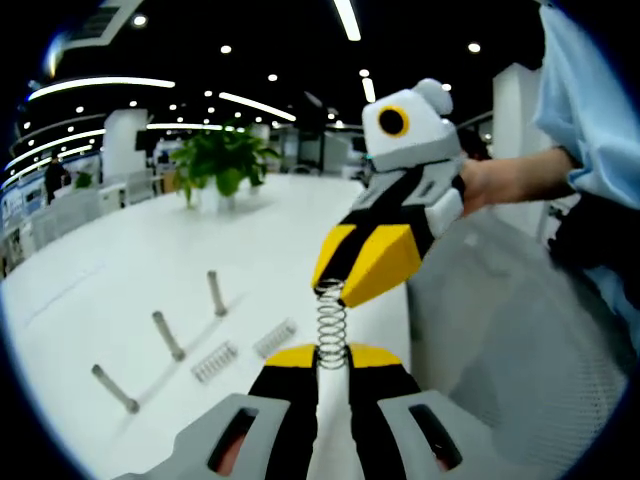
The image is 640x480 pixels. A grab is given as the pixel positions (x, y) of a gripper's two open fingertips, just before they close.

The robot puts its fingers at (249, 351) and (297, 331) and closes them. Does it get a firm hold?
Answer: No

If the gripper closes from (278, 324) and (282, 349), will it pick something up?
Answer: No

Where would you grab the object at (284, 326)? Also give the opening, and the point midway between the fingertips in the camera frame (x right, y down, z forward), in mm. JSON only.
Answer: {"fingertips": [[266, 330], [290, 346]], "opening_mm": 36, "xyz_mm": [-50, 98, 203]}

